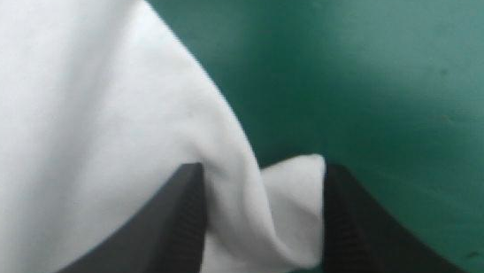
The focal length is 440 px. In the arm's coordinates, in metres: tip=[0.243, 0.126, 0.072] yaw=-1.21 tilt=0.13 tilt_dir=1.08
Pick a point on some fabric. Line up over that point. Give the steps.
Fabric: pixel (95, 103)
Spot straight below the gripper: (261, 195)
Gap right in the image ≈ -0.045 m
Gap up in the image ≈ 0.026 m
Image right, in the arm's axes = (cos(yaw), sin(yaw)) = (cos(-1.21), sin(-1.21)) = (0.353, -0.936)
Image up, in the arm's axes = (-sin(yaw), cos(yaw)) = (0.936, 0.353)
Move = gap right × image right + gap up × image up = -0.045 × (0.353, -0.936) + 0.026 × (0.936, 0.353) = (0.008, 0.051) m
Goal = tip + move = (0.243, 0.126) + (0.008, 0.051) = (0.251, 0.177) m
Distance to move = √(0.008² + 0.051²) = 0.052 m
Lined up before the move (within 0.02 m)? 0.052 ≥ 0.02, so no
